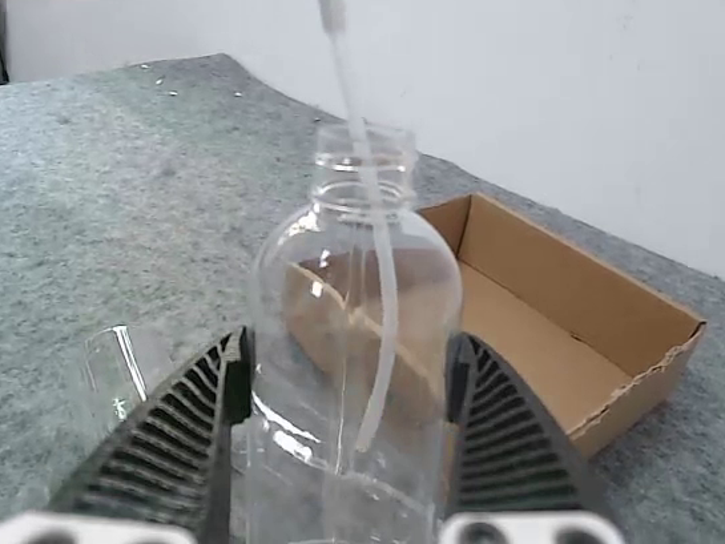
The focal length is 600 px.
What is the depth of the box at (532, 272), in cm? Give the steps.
Real size ≈ 17.6 cm
Endpoints: (460, 198), (658, 402)
Size in pixels = √((658 − 460)² + (402 − 198)²) = 284 px
Depth = focal length × real size ÷ size in pixels = 600 × 17.6 ÷ 284 = 37.2 cm
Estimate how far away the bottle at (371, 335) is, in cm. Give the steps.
Real size ≈ 4.3 cm
Endpoints: (255, 332), (449, 337)
Size in pixels = √((449 − 255)² + (337 − 332)²) = 194 px
Depth = focal length × real size ÷ size in pixels = 600 × 4.3 ÷ 194 = 13.3 cm
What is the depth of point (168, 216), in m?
0.432
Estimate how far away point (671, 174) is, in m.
0.452
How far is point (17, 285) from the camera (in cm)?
34.7
